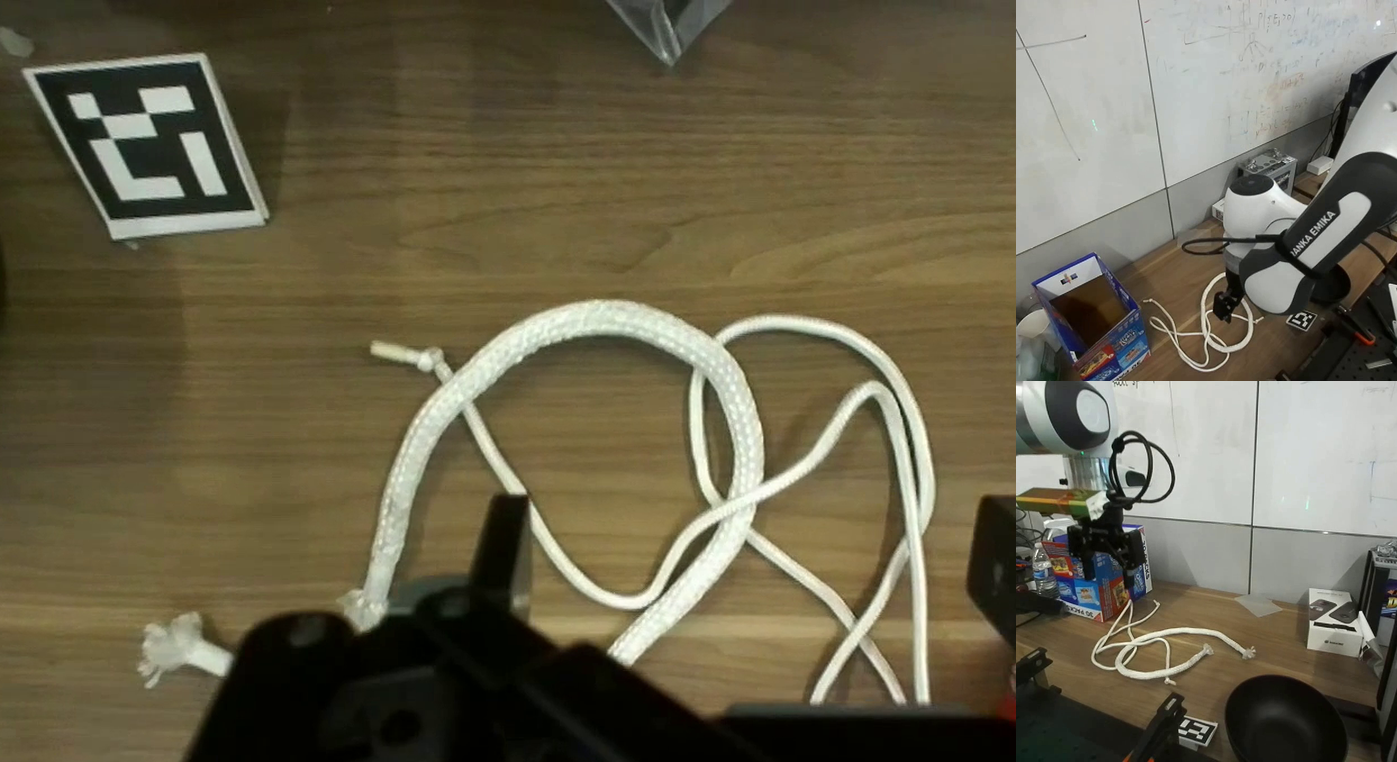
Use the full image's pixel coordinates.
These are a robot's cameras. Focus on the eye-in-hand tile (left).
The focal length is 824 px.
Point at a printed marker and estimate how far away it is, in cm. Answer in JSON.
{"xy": [145, 147], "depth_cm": 31.4}
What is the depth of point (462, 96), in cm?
32.4
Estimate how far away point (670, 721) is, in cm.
8.5
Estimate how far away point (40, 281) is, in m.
0.348
